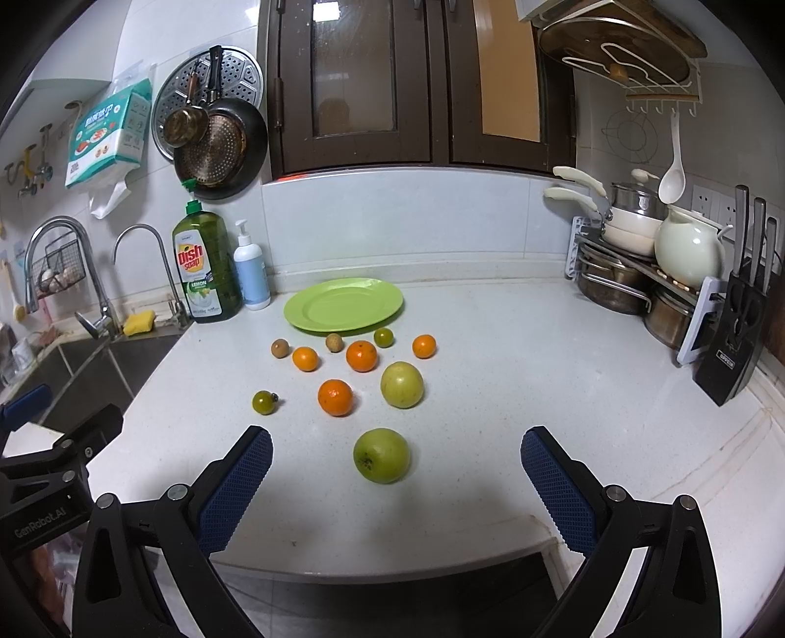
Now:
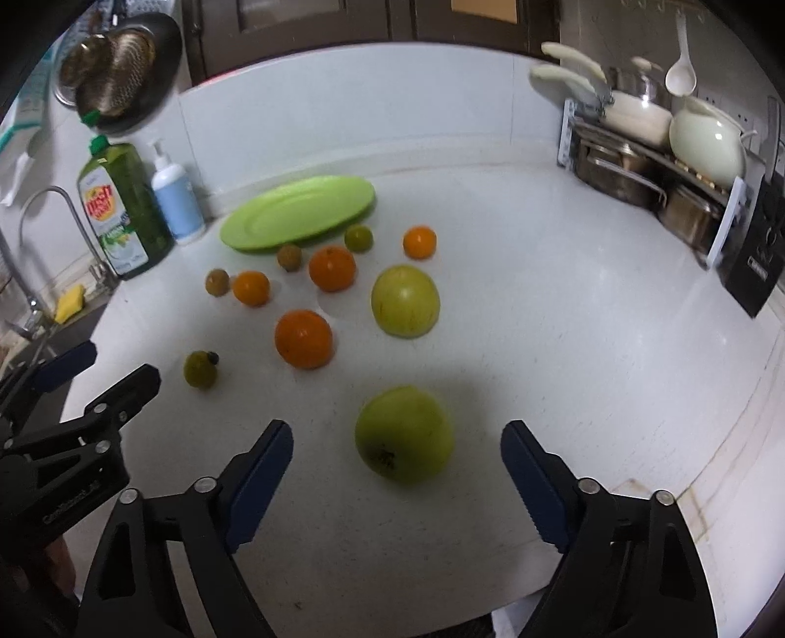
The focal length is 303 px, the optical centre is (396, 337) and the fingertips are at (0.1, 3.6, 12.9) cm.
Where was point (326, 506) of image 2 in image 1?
[328, 490]
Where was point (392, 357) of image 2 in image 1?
[388, 418]
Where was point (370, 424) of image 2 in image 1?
[362, 442]
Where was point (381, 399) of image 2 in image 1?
[370, 432]
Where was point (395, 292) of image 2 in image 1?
[394, 378]
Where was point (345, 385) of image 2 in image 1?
[356, 429]
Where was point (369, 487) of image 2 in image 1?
[357, 484]
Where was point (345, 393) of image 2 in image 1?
[355, 433]
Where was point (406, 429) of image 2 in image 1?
[379, 447]
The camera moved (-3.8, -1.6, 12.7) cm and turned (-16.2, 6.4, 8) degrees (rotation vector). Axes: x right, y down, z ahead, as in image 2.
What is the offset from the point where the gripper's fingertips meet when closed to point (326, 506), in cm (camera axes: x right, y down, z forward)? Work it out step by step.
Match in image 1: (328, 490)
Lens distortion: large, but it mostly cancels out here
Corrected for the turn = (328, 490) rotated by (16.2, -6.4, -8) degrees = (315, 406)
Disparity in y = 406 - 506 = -100 px
Pixels from centre = 406 - 337 = 69 px
Depth = (focal length × move down - pixels from centre × move ahead) / disparity = (303 × (-1.6) - 69 × 12.7) / (-100) = (-484.8 - 876.3) / (-100) = -1361.1 / (-100) = 13.6 cm
Right of the camera ≈ -3.6 cm
Down from the camera ≈ 8.7 cm
From the fingertips = (right, down, depth) - fingertips = (-3.6, 8.7, 13.6) - (0.1, 3.6, 12.9) = (-3.7, 5.1, 0.7) cm
Between the fingers? no
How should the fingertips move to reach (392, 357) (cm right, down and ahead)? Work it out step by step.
Match in image 1: (388, 418)
Lens distortion: small
Corrected for the turn = (388, 418) rotated by (16.2, -6.4, -8) degrees = (360, 334)
Disparity in x = 360 - 392 = -32 px
Pixels from centre = 360 - 396 = -36 px
Depth = (focal length × move right - pixels from centre × move ahead) / disparity = (303 × (-3.8) - (-36) × 12.7) / (-32) = (-1151.4 - (-457.2)) / (-32) = -694.2 / (-32) = 21.7 cm
Right of the camera = (x - centre x) × depth / focal length = (392 - 396) × 21.7 / 303 = -0.3 cm
Down from the camera = (y - centre y) × depth / focal length = (357 - 337) × 21.7 / 303 = 1.4 cm
From the fingertips = (right, down, depth) - fingertips = (-0.3, 1.4, 21.7) - (0.1, 3.6, 12.9) = (-0.4, -2.2, 8.8) cm
Between the fingers? no
